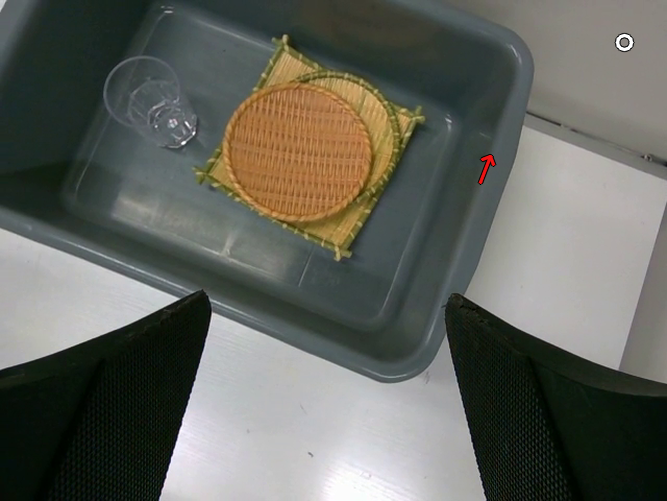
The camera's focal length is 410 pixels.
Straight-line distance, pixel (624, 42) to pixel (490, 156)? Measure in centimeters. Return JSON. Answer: {"value_cm": 17.8}
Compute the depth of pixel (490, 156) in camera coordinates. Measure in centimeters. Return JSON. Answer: {"value_cm": 40.2}
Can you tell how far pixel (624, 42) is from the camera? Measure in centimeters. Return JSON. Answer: {"value_cm": 40.3}
